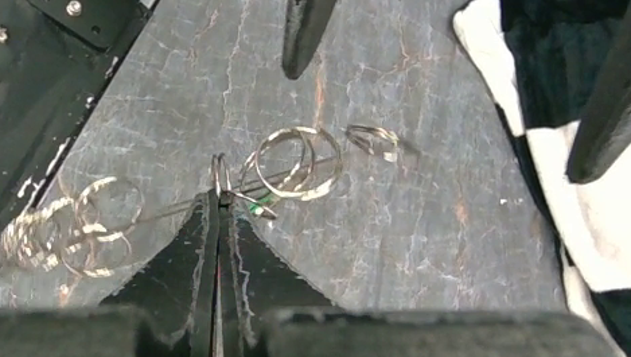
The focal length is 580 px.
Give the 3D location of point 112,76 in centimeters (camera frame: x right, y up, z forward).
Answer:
(-14.7, 7.4, 40.2)

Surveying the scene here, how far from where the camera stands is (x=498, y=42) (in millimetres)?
592

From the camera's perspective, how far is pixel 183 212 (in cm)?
42.0

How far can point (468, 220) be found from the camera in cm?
57.1

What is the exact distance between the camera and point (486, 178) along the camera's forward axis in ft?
1.93

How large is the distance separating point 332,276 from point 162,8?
9.92 inches

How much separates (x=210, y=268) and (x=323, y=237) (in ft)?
1.28

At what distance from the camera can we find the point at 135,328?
3.5 cm

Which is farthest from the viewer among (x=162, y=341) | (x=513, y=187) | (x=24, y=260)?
(x=513, y=187)

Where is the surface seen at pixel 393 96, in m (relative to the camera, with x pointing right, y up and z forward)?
(0.069, 0.075, 0.539)

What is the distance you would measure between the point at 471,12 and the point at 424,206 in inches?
7.67

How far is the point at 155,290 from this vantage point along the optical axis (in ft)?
0.27

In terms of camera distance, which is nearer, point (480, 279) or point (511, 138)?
point (480, 279)

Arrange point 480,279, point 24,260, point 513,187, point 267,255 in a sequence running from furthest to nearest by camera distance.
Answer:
point 513,187 → point 480,279 → point 24,260 → point 267,255

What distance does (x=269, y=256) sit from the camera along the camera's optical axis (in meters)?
0.10

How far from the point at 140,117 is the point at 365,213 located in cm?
20.8

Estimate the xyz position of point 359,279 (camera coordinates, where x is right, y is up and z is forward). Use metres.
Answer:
(0.035, -0.083, 0.498)

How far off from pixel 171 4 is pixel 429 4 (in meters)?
0.27

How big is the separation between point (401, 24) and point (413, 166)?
0.13 metres

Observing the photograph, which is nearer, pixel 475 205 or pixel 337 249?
pixel 337 249

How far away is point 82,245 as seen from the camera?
378 millimetres

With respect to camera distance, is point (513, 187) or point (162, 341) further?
point (513, 187)

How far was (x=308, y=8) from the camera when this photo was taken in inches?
5.51
